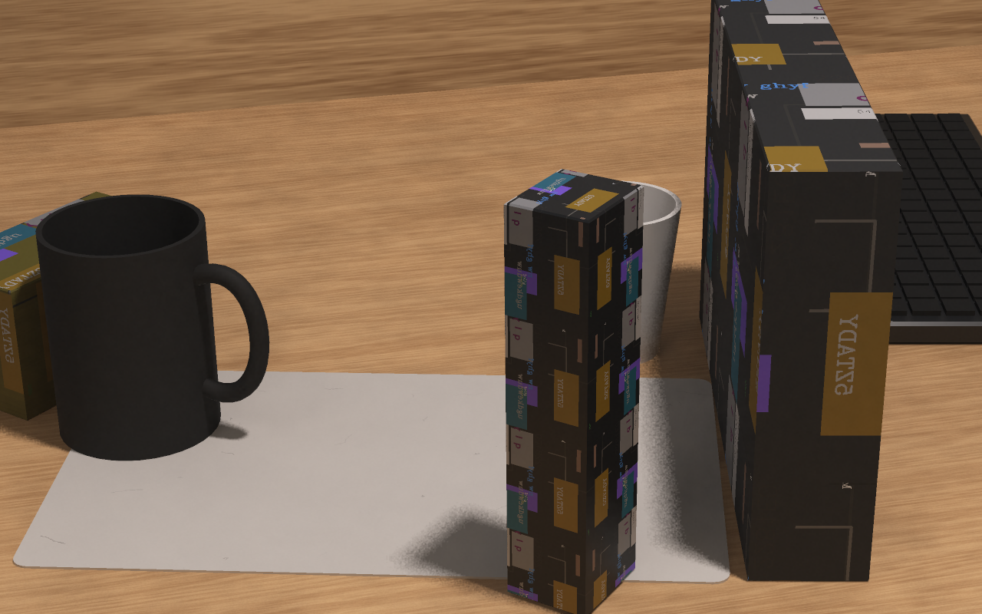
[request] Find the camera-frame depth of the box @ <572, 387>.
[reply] 78.4 centimetres
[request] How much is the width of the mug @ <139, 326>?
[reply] 11.0 centimetres
